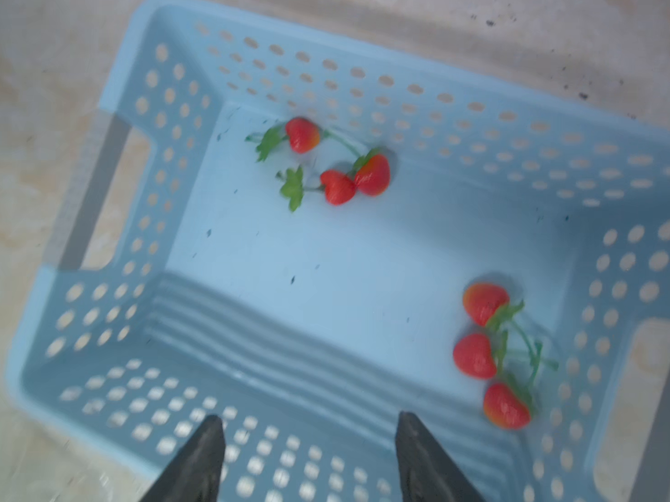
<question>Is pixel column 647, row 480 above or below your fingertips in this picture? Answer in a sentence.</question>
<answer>Pixel column 647, row 480 appears below the fingertips in the picture.</answer>
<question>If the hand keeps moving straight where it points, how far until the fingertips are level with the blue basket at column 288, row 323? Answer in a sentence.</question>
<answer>Ignoring sideways offset, the blue basket at column 288, row 323 is ahead of the fingertips along the approach axis by 0.11 m.</answer>
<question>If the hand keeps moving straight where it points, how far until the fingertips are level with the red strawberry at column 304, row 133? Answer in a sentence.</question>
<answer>Ignoring sideways offset, the red strawberry at column 304, row 133 is ahead of the fingertips along the approach axis by 0.16 m.</answer>
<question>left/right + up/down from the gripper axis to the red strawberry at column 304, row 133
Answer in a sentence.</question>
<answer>The in-plane displacement from the gripper axis to the red strawberry at column 304, row 133 amounts to 0.01 m to the left and 0.05 m up.</answer>
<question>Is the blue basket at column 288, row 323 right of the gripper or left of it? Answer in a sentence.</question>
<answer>To center on the blue basket at column 288, row 323, the arm must translate left.</answer>
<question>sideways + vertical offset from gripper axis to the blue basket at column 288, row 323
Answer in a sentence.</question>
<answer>In the gripper's frame, pointing the fingers straight at the blue basket at column 288, row 323 calls for a shift of 0.02 m to the left and 0.06 m down.</answer>
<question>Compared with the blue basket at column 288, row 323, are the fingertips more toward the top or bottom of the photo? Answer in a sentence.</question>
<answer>The fingertips are closer to the bottom edge than the blue basket at column 288, row 323.</answer>
